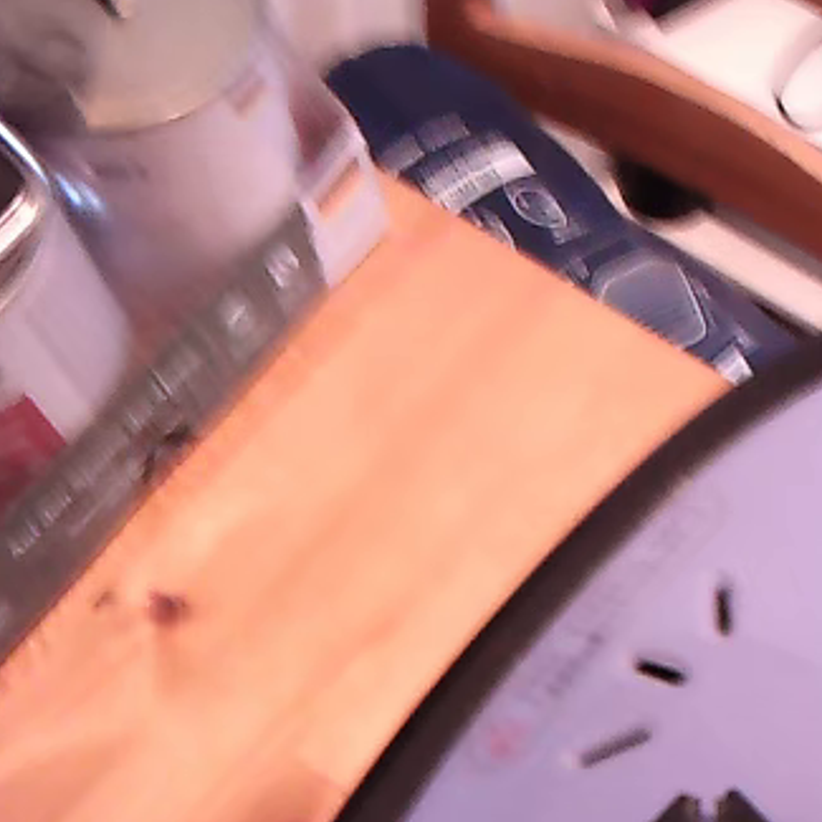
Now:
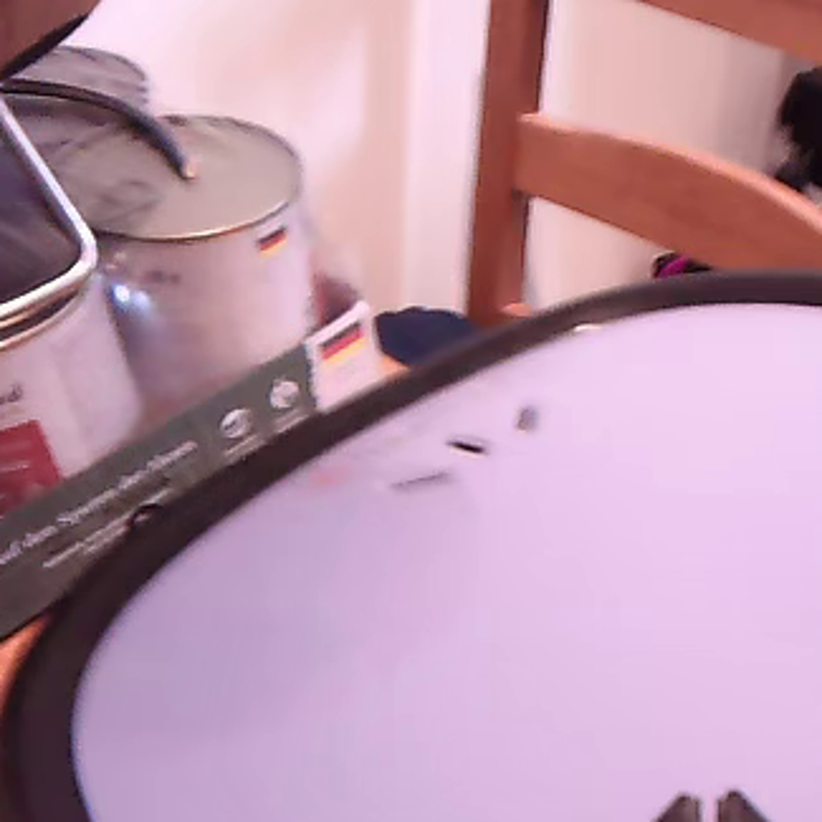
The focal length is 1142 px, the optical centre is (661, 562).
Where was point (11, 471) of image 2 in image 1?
[9, 453]
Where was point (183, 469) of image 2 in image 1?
[193, 388]
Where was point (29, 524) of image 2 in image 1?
[43, 504]
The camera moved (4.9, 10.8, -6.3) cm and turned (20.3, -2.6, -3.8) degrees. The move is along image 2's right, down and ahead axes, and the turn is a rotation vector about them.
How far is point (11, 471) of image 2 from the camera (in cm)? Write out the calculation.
Match in image 1: (9, 453)
Lens distortion: small
With the camera's turn undone = (9, 453) rotated by (-20.3, 2.6, 3.8) degrees = (58, 820)
Parallax in y = 820 − 471 = 349 px
Pixels from centre = 820 − 562 = 258 px
Depth = (focal length × move down − pixels from centre × move ahead) / parallax = (1142 × 10.8 − 258 × (-6.3)) / 349 = (12333.6 − (-1625.4)) / 349 = 13959 / 349 = 40.0 cm
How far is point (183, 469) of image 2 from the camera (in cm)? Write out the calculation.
Match in image 1: (193, 388)
Lens distortion: small
With the camera's turn undone = (193, 388) rotated by (-20.3, 2.6, 3.8) degrees = (250, 767)
Parallax in y = 767 − 469 = 298 px
Pixels from centre = 767 − 562 = 205 px
Depth = (focal length × move down − pixels from centre × move ahead) / parallax = (1142 × 10.8 − 205 × (-6.3)) / 298 = (12333.6 − (-1291.5)) / 298 = 13625.1 / 298 = 45.7 cm
